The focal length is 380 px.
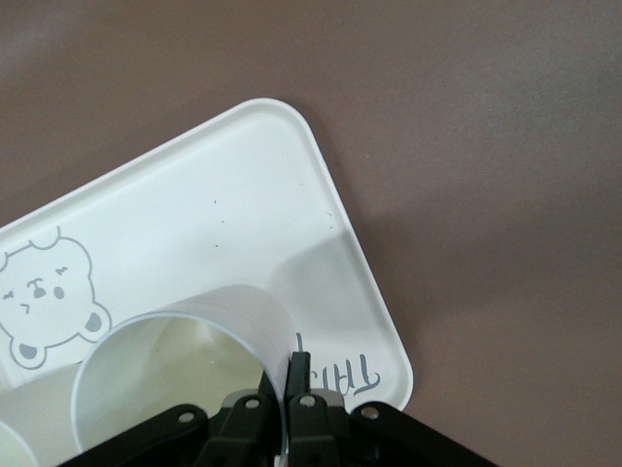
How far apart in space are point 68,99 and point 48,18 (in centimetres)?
5.5

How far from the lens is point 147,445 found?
0.097 m

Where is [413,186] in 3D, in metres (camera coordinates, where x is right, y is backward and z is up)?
(0.062, -0.233, 0.030)

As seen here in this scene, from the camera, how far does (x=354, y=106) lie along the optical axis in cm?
23.3

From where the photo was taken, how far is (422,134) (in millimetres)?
229

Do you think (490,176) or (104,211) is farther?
(104,211)

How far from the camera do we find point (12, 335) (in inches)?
11.31

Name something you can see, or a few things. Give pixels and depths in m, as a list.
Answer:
- white cup (175, 364): 0.184 m

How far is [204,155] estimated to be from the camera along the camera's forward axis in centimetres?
24.7

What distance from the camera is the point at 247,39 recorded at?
0.238 m

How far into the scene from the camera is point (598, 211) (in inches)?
8.61

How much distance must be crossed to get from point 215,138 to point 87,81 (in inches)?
3.99

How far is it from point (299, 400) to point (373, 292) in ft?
0.420

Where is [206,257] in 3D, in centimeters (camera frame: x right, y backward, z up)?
(-7.2, -25.5, -1.5)

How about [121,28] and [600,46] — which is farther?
[121,28]

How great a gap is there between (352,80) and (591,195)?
157 millimetres

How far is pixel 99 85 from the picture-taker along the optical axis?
10.05 inches
